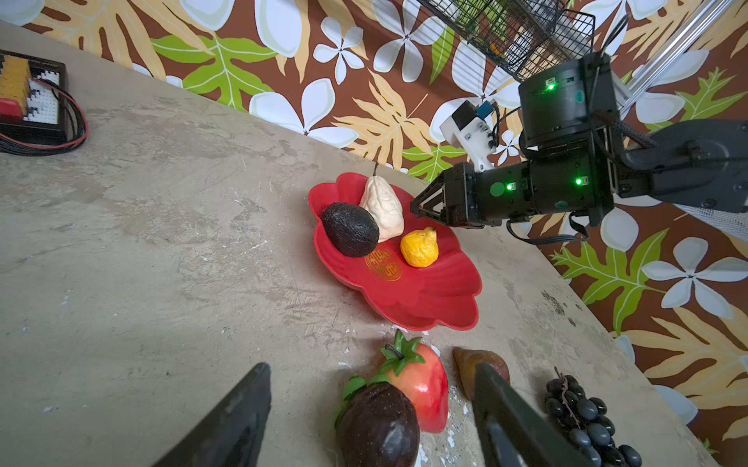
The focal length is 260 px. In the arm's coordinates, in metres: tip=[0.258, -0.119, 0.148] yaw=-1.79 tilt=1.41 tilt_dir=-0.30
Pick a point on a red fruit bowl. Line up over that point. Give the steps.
Red fruit bowl: pixel (422, 297)
Spot straight below the gripper: below the picture
Offset right in the picture ≈ 0.150 m
Offset up in the picture ≈ 0.192 m
Picture right, in the arm's axes = (cos(yaw), sin(yaw)) = (cos(-1.79), sin(-1.79)) = (-0.217, -0.976)
Picture up, in the arm's axes = (-sin(yaw), cos(yaw)) = (0.976, -0.217)
Move = offset right × picture right + offset up × picture up = 0.150 × (-0.217, -0.976) + 0.192 × (0.976, -0.217) = (0.155, -0.188) m
Goal = tip + move = (0.258, -0.119) + (0.155, -0.188) = (0.413, -0.307) m
Length of the move = √(0.155² + (-0.188)²) = 0.244 m
Lined up before the move (within 0.02 m)? 0.244 ≥ 0.02, so no
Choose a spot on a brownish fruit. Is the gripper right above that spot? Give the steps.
Brownish fruit: pixel (463, 354)
Spot straight below the gripper: below the picture
Offset right in the picture ≈ 0.183 m
Offset up in the picture ≈ 0.117 m
Picture right, in the arm's axes = (cos(yaw), sin(yaw)) = (cos(-1.79), sin(-1.79)) = (-0.217, -0.976)
Picture up, in the arm's axes = (-sin(yaw), cos(yaw)) = (0.976, -0.217)
Move = offset right × picture right + offset up × picture up = 0.183 × (-0.217, -0.976) + 0.117 × (0.976, -0.217) = (0.074, -0.204) m
Goal = tip + move = (0.258, -0.119) + (0.074, -0.204) = (0.332, -0.323) m
Length of the move = √(0.074² + (-0.204)²) = 0.217 m
Lined up (within 0.02 m)? 0.217 ≥ 0.02, so no
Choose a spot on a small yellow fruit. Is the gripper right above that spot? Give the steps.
Small yellow fruit: pixel (419, 247)
Spot straight below the gripper: below the picture
Offset right in the picture ≈ 0.131 m
Offset up in the picture ≈ 0.244 m
Picture right, in the arm's axes = (cos(yaw), sin(yaw)) = (cos(-1.79), sin(-1.79)) = (-0.217, -0.976)
Picture up, in the arm's axes = (-sin(yaw), cos(yaw)) = (0.976, -0.217)
Move = offset right × picture right + offset up × picture up = 0.131 × (-0.217, -0.976) + 0.244 × (0.976, -0.217) = (0.210, -0.181) m
Goal = tip + move = (0.258, -0.119) + (0.210, -0.181) = (0.468, -0.300) m
Length of the move = √(0.210² + (-0.181)²) = 0.277 m
Lined up (within 0.02 m)? 0.277 ≥ 0.02, so no
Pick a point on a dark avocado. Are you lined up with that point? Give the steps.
Dark avocado: pixel (351, 229)
Spot straight below the gripper: below the picture
Offset right in the picture ≈ 0.023 m
Offset up in the picture ≈ 0.207 m
Picture right, in the arm's axes = (cos(yaw), sin(yaw)) = (cos(-1.79), sin(-1.79)) = (-0.217, -0.976)
Picture up, in the arm's axes = (-sin(yaw), cos(yaw)) = (0.976, -0.217)
Move = offset right × picture right + offset up × picture up = 0.023 × (-0.217, -0.976) + 0.207 × (0.976, -0.217) = (0.197, -0.067) m
Goal = tip + move = (0.258, -0.119) + (0.197, -0.067) = (0.455, -0.186) m
Length of the move = √(0.197² + (-0.067)²) = 0.208 m
Lined up (within 0.02 m)? 0.208 ≥ 0.02, so no
